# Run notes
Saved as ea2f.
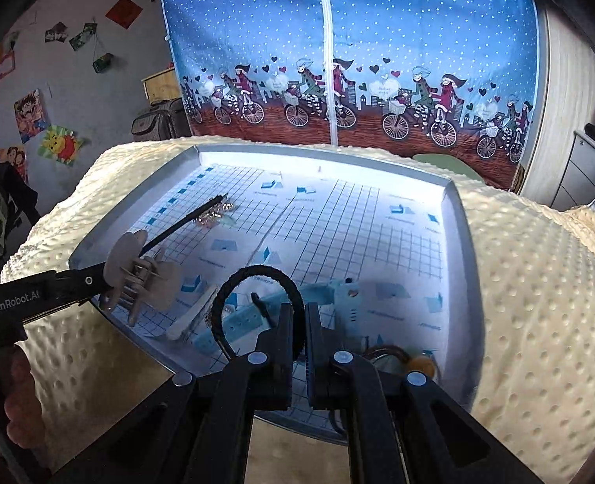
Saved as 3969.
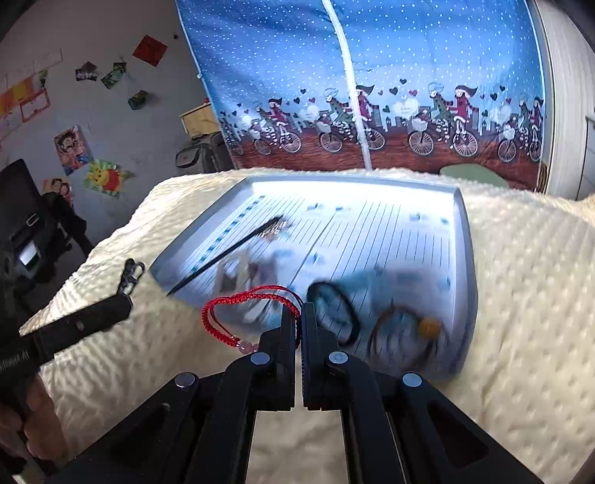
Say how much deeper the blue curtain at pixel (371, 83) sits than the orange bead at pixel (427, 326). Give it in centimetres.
How much farther the blue curtain at pixel (371, 83) is than the orange bead at pixel (427, 326) from the camera: 53.0 cm.
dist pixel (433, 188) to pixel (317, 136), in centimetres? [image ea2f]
The distance separating pixel (433, 188) and pixel (317, 136) is roughly 73.6 cm.
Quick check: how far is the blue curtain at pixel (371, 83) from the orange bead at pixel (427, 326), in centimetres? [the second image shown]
Measured in 3D, the distance from the blue curtain at pixel (371, 83) to the orange bead at pixel (427, 326) is 83.1 cm.
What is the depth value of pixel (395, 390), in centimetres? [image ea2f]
The camera is separated from pixel (395, 390) by 6.4 cm.
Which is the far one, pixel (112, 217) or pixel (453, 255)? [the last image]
Between pixel (453, 255) and pixel (112, 217), the one that lies farther from the camera is pixel (112, 217).
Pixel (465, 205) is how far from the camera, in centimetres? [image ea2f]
From the lens, pixel (465, 205) is about 22.5 cm away.
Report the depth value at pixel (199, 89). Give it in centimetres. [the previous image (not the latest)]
The z-distance from the camera to pixel (199, 89) is 88.1 cm.
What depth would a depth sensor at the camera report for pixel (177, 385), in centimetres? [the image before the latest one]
The camera is separated from pixel (177, 385) by 5.8 cm.
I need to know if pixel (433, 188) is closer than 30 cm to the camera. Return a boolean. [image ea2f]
true
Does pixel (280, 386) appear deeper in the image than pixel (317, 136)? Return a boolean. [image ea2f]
false
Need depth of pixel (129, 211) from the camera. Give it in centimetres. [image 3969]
Relative to the camera, pixel (129, 211) sits at a depth of 178.8 cm.
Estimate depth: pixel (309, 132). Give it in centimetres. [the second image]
The distance between the camera and pixel (309, 132) comes out to 94.3 cm.
